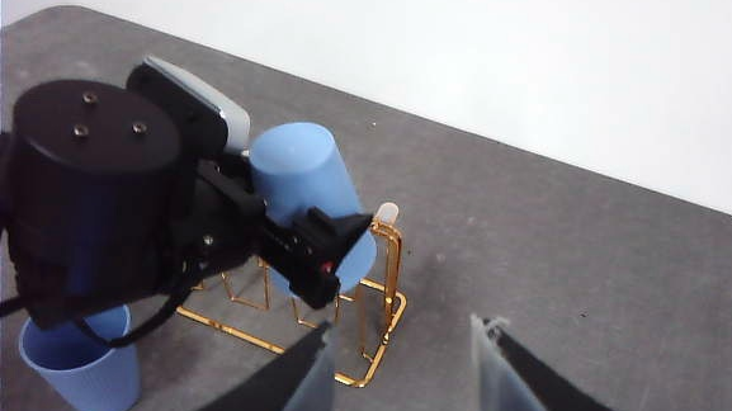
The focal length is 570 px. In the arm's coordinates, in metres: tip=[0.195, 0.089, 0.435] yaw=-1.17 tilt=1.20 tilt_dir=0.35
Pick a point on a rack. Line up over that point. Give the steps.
Rack: pixel (387, 289)
Spot straight below the gripper: below the image
Error right in the image ~ 0.021 m
Error up in the image ~ 0.279 m
Image right, in the arm's axes = (cos(yaw), sin(yaw)) = (cos(-1.17), sin(-1.17)) = (0.390, -0.921)
Image up, in the arm's axes = (-sin(yaw), cos(yaw)) = (0.921, 0.390)
Move = error right * image right + error up * image up = 0.021 * (0.390, -0.921) + 0.279 * (0.921, 0.390) = (0.265, 0.089) m
New position = tip + move = (0.195, 0.089) + (0.265, 0.089) = (0.460, 0.178) m
Distance to move = sqrt(0.265**2 + 0.089**2) = 0.280 m
Lined up before moving (within 0.02 m)? 0.280 >= 0.02, so no
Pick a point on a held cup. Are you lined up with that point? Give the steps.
Held cup: pixel (306, 193)
Spot straight below the gripper: below the image
Error right in the image ~ -0.047 m
Error up in the image ~ 0.171 m
Image right, in the arm's axes = (cos(yaw), sin(yaw)) = (cos(-1.17), sin(-1.17)) = (0.390, -0.921)
Image up, in the arm's axes = (-sin(yaw), cos(yaw)) = (0.921, 0.390)
Move = error right * image right + error up * image up = -0.047 * (0.390, -0.921) + 0.171 * (0.921, 0.390) = (0.139, 0.110) m
New position = tip + move = (0.195, 0.089) + (0.139, 0.110) = (0.334, 0.199) m
Distance to move = sqrt(0.139**2 + 0.110**2) = 0.177 m
Lined up (within 0.02 m)? 0.177 >= 0.02, so no
